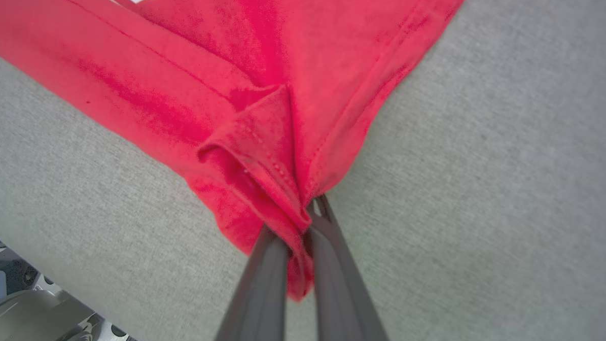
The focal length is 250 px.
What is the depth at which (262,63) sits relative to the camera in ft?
0.43

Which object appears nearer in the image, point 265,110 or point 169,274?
point 265,110

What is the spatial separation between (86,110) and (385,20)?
0.571ft

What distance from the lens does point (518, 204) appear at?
0.13 metres

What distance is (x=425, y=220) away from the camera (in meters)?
0.13

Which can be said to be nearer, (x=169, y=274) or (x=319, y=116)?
(x=319, y=116)

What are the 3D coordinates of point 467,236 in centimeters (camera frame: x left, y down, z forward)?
(-8.9, 3.5, 13.4)

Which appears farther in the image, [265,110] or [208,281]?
[208,281]

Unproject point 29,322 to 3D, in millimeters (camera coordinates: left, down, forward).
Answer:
(349, 195, 284)

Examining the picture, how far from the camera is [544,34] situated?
0.13 m

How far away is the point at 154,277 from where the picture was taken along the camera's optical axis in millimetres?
149

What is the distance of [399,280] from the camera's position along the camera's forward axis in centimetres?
13.8

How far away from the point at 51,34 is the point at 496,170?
0.26 meters

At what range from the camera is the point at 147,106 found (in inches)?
5.15

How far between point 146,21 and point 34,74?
0.262 ft

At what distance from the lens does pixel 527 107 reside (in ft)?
0.43

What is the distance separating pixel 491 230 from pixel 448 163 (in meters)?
0.04

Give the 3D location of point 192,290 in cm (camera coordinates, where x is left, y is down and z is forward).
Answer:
(6.7, 7.2, 14.7)

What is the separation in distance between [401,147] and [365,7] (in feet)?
0.25

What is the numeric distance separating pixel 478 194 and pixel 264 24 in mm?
145

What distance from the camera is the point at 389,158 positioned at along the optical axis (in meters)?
0.13
